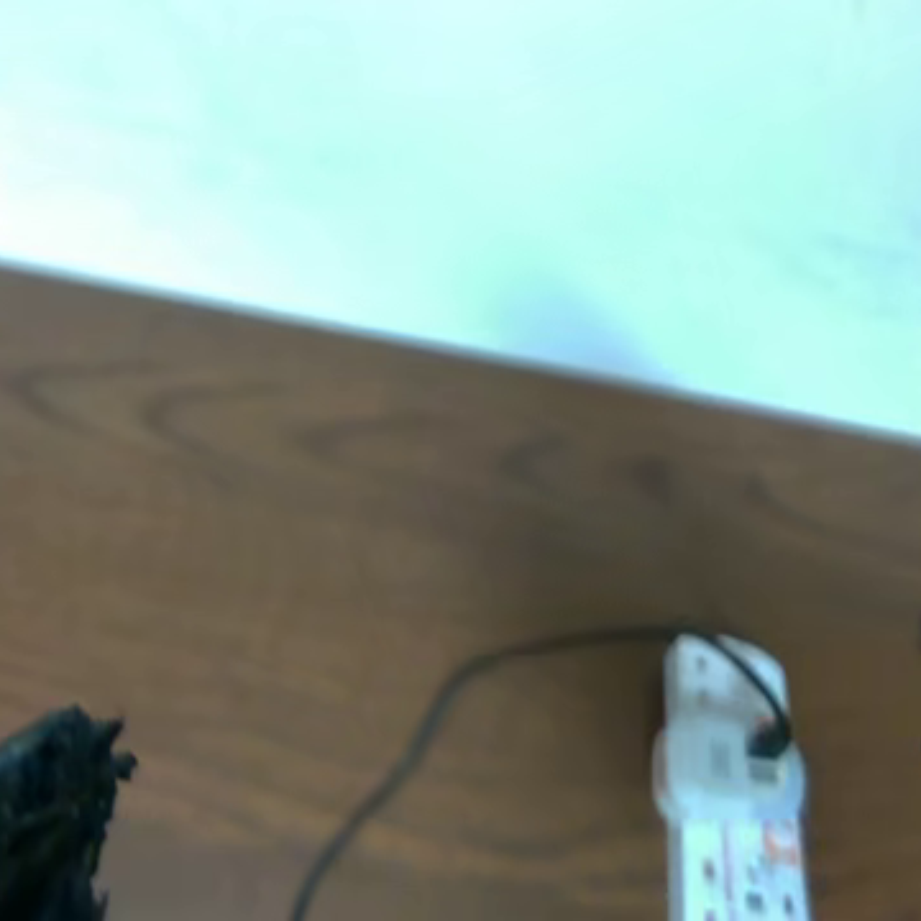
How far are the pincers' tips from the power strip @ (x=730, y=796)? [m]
0.343m
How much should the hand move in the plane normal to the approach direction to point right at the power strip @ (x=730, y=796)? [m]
0.112m right; 0.239m down
